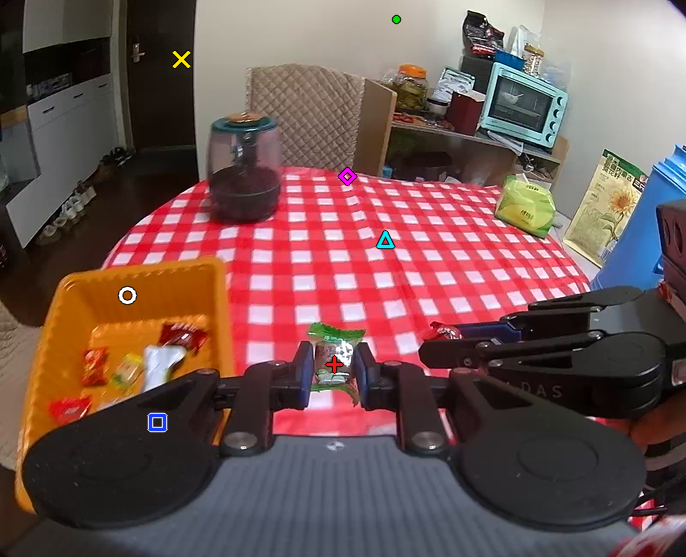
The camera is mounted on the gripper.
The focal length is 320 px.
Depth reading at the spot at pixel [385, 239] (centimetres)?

52.2 centimetres

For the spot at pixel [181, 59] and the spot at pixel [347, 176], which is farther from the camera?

The spot at pixel [181, 59]

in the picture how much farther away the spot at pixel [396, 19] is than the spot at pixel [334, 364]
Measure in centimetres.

90.5 centimetres

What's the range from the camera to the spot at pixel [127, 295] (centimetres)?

31.9 centimetres

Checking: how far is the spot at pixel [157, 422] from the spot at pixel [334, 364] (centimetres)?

9.0 centimetres

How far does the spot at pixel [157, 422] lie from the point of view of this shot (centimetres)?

6.0 centimetres

